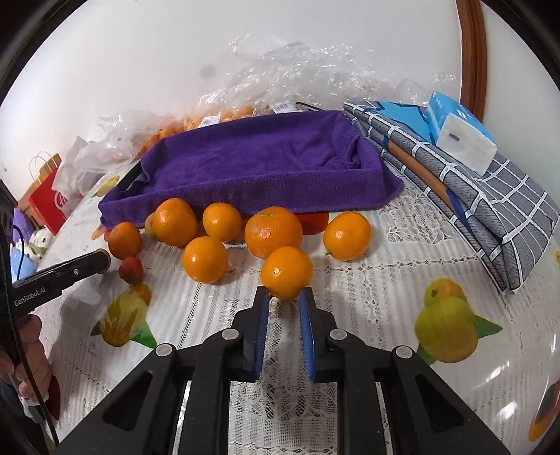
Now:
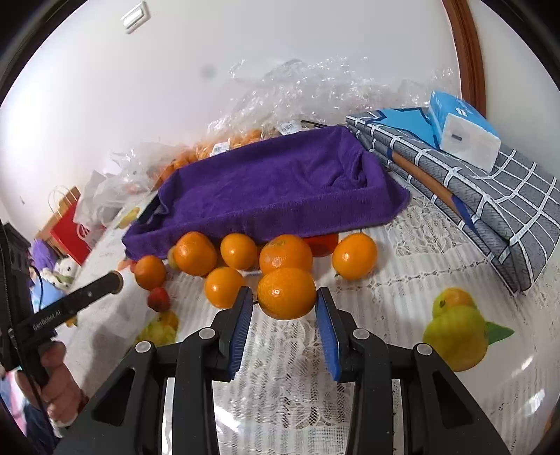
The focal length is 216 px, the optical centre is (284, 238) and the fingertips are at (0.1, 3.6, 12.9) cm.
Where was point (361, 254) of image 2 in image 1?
[355, 235]
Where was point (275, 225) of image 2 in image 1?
[263, 197]
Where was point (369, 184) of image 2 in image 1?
[365, 167]
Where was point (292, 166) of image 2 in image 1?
[283, 144]
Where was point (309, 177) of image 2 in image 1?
[300, 156]
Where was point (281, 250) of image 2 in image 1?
[270, 221]
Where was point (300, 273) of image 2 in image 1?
[296, 253]
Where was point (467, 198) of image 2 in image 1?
[462, 193]
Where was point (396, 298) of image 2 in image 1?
[388, 283]
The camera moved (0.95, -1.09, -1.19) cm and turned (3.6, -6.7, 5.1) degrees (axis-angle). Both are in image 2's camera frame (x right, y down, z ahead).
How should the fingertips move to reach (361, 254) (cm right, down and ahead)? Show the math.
Same point in image 1: (355, 235)
Lens distortion: small
Without the rotation = (355, 235) rotated by (-3.6, 6.7, -5.1) degrees = (384, 241)
Parallax in x = 384 - 361 = 23 px
Pixels from centre = 384 - 284 = 100 px
Depth = (focal length * move right - pixels from centre * move ahead) / parallax = (216 * 0.95 - 100 * (-1.19)) / 23 = (205.2 - (-119)) / 23 = 324.2 / 23 = 14.1 cm
Right of the camera ~ 5.3 cm
Down from the camera ~ 1.1 cm
From the fingertips = (right, down, depth) - fingertips = (5.3, 1.1, 14.1) - (0.1, 3.6, 12.9) = (5.2, -2.5, 1.2) cm
Between the fingers? no
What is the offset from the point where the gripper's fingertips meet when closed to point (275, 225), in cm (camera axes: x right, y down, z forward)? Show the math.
Same point in image 1: (263, 197)
Lens distortion: small
Without the rotation = (263, 197) rotated by (-3.6, 6.7, -5.1) degrees = (285, 212)
Parallax in y = 212 - 225 = -13 px
Pixels from centre = 212 - 238 = -26 px
Depth = (focal length * move down - pixels from centre * move ahead) / parallax = (216 * (-1.09) - (-26) * (-1.19)) / (-13) = (-235.44 - 30.94) / (-13) = -266.38 / (-13) = 20.5 cm
Right of the camera = (x - centre x) * depth / focal length = (275 - 284) * 20.5 / 216 = -0.9 cm
Down from the camera = (y - centre y) * depth / focal length = (225 - 238) * 20.5 / 216 = -1.2 cm
From the fingertips = (right, down, depth) - fingertips = (-0.9, -1.2, 20.5) - (0.1, 3.6, 12.9) = (-1.0, -4.8, 7.6) cm
Between the fingers? no
